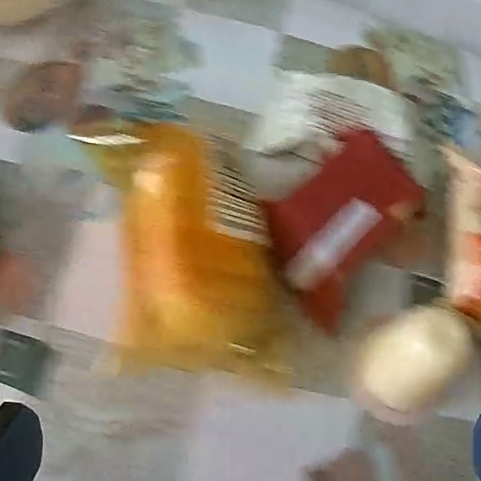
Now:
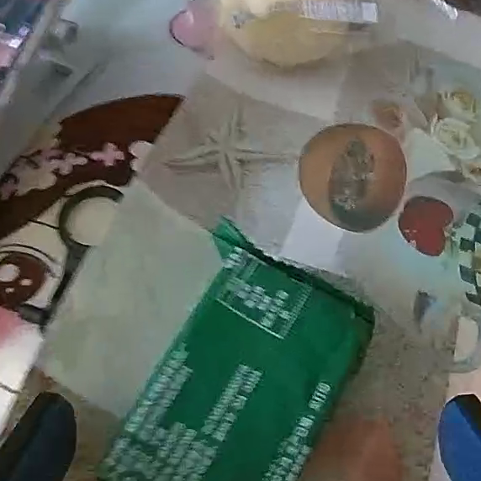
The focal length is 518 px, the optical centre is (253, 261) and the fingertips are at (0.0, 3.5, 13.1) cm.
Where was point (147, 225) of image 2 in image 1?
out of view
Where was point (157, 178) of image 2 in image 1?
out of view
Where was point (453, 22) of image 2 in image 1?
out of view
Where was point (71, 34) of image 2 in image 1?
out of view
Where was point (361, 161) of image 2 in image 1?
[46, 86]
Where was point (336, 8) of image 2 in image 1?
out of view
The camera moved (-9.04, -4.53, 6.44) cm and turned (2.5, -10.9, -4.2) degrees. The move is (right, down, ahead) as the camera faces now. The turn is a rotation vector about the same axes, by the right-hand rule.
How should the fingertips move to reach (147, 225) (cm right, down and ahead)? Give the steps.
Match in image 1: out of view, so can't triangulate
Estimated depth ≈ 15.0 cm
Right of the camera = (x - centre x) · depth / focal length = (147 - 253) · 15.0 / 518 = -3.1 cm
Down from the camera = (y - centre y) · depth / focal length = (225 - 261) · 15.0 / 518 = -1.0 cm
From the fingertips = (right, down, depth) - fingertips = (-3.1, -1.0, 15.0) - (0.0, 3.5, 13.1) = (-3.1, -4.5, 1.9) cm
Between the fingers? no
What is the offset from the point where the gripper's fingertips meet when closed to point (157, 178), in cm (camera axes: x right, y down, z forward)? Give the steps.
Match in image 1: out of view, so can't triangulate
Estimated depth ≈ 16.1 cm
Right of the camera = (x - centre x) · depth / focal length = (157 - 253) · 16.1 / 518 = -3.0 cm
Down from the camera = (y - centre y) · depth / focal length = (178 - 261) · 16.1 / 518 = -2.6 cm
From the fingertips = (right, down, depth) - fingertips = (-3.0, -2.6, 16.1) - (0.0, 3.5, 13.1) = (-3.0, -6.1, 3.0) cm
Between the fingers? no
